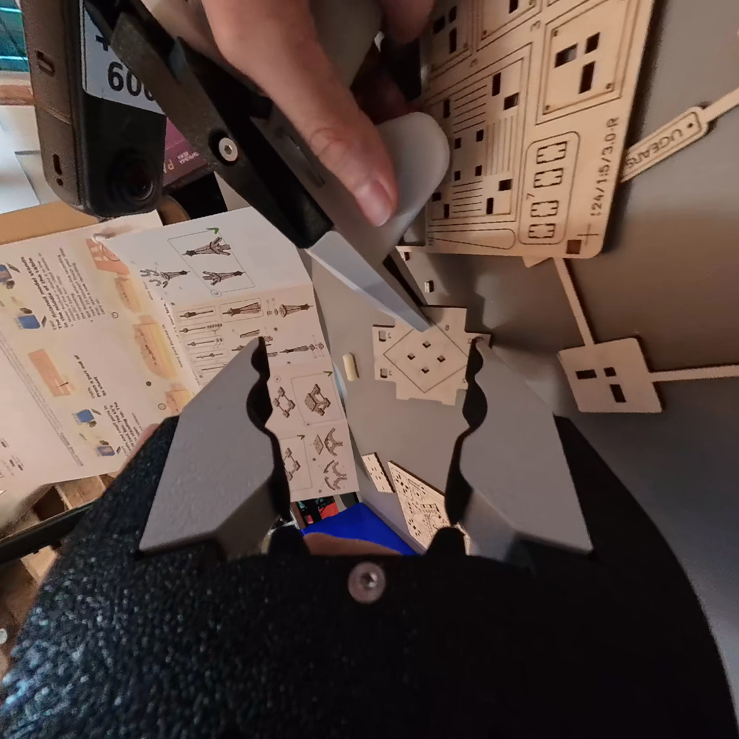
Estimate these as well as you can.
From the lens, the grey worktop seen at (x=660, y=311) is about 9.1 cm away.
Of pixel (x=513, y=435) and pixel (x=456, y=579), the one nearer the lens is pixel (x=456, y=579).
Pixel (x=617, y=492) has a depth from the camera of 6.8 cm.
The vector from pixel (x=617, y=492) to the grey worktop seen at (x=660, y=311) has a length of 5.8 cm.
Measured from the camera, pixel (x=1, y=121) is 427.7 cm away.
